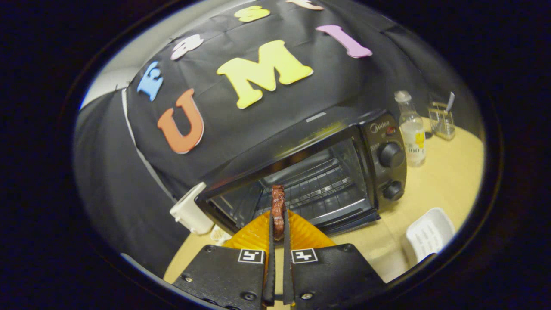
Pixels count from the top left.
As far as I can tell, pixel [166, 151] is 55.4cm from the camera.
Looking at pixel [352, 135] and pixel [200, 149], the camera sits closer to pixel [352, 135].
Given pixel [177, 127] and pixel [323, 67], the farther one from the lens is pixel [177, 127].
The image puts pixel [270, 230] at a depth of 9.8cm.
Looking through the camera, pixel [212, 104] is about 50.9cm away.
